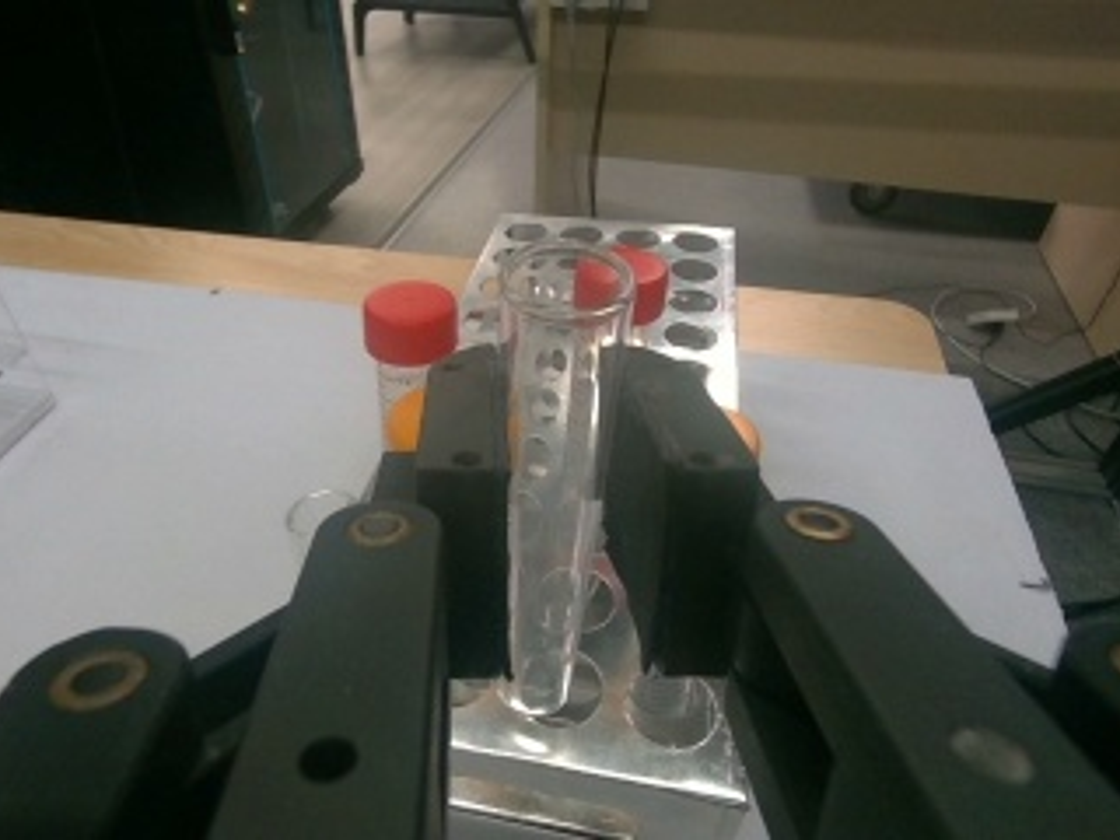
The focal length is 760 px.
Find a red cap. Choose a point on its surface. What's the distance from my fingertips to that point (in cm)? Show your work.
Where the fingertips would meet: at (560, 464), depth ~ 11.2 cm
Red cap: at (411, 309), depth ~ 16.6 cm
Forward = object depth - fingertip depth = 16.6 - 11.2 = 5.4 cm
Right of the fingertips ~ -2.8 cm
Down from the fingertips ~ -3.0 cm
Total distance = sqrt(forward**2 + right**2 + down**2) = sqrt(5.4**2 + (-2.8)**2 + (-3.0)**2) = 6.8 cm
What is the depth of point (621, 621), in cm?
17.5
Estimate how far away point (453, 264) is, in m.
0.50
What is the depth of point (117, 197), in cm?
140.3
